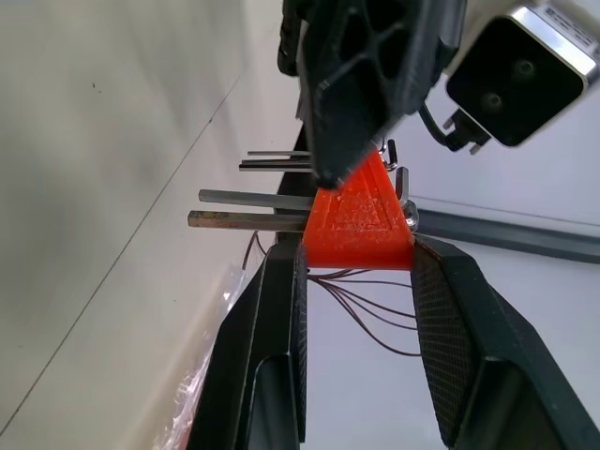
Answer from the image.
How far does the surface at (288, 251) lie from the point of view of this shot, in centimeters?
Maybe 8.3 cm.
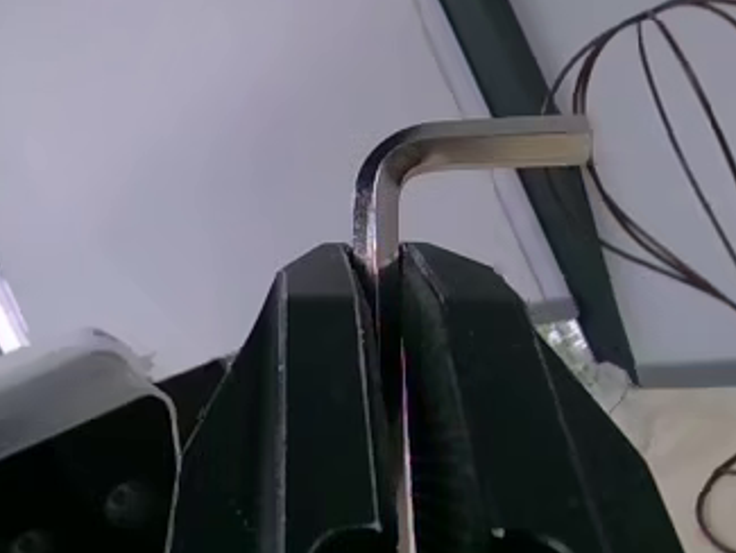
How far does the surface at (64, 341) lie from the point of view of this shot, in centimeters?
Maybe 15.7 cm.
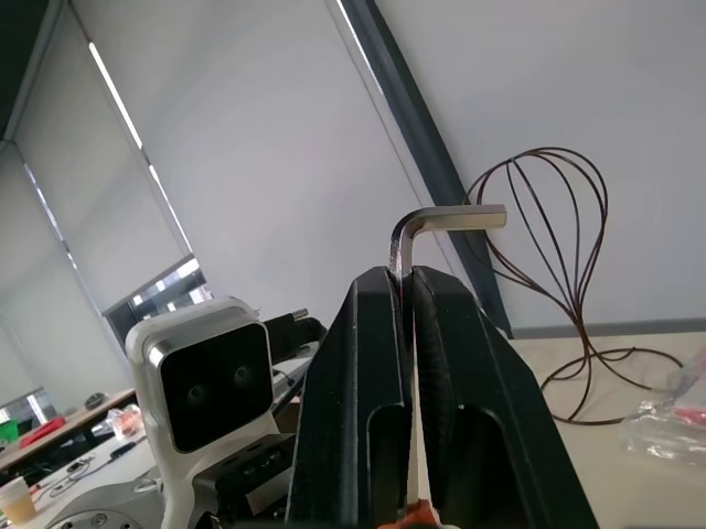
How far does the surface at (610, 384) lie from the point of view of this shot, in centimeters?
Maybe 49.0 cm.
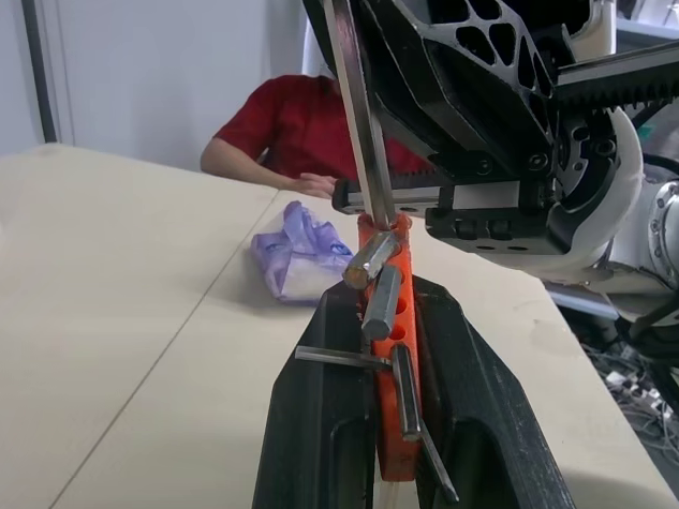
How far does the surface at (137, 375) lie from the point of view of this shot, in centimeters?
Maybe 29.7 cm.
